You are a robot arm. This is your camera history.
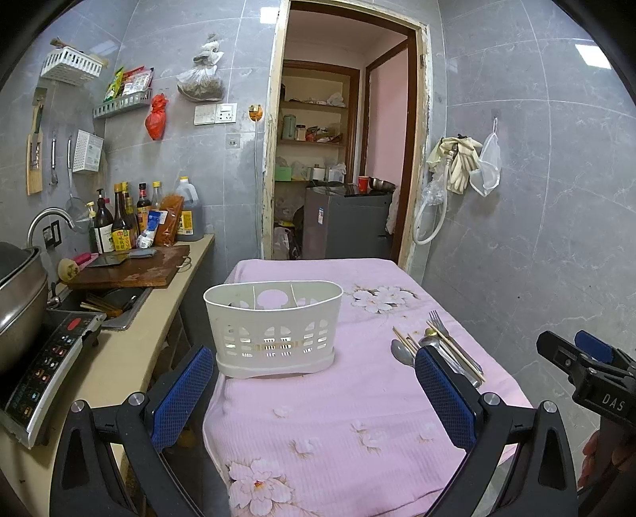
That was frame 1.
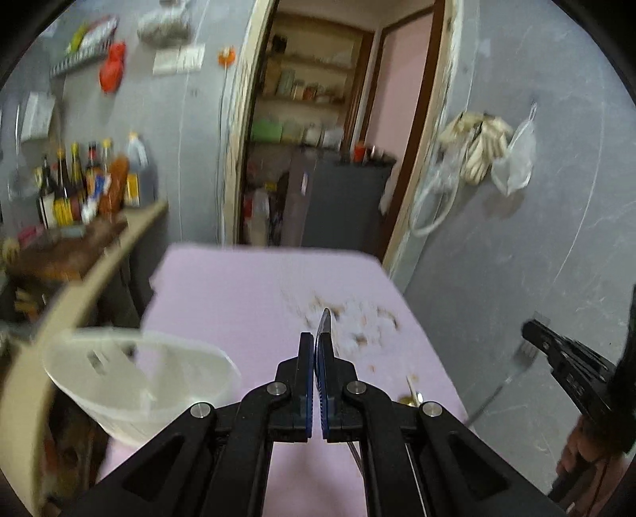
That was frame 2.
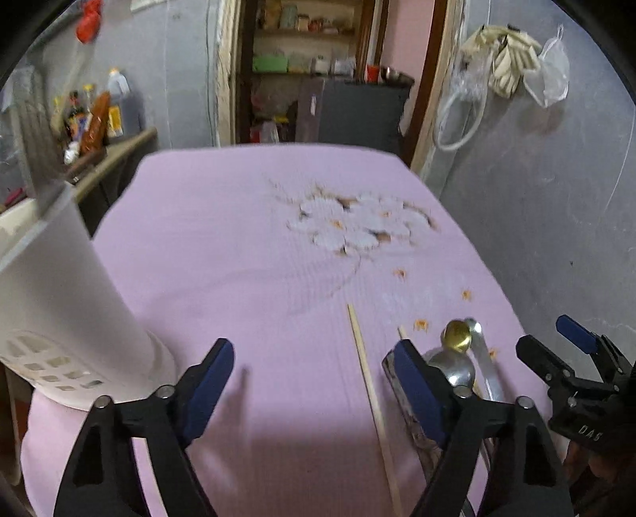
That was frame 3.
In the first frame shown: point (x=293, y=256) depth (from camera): 2.043 m
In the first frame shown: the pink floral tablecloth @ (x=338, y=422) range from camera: 0.261 m
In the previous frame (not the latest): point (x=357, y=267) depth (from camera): 0.557 m
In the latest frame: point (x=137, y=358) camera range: 0.100 m
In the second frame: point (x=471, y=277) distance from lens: 0.751 m
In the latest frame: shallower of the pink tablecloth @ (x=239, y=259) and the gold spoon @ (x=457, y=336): the gold spoon
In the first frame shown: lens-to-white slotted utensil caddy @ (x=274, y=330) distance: 0.302 m
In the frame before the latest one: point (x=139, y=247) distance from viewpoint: 0.766 m
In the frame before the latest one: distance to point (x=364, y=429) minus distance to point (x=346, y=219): -1.250 m
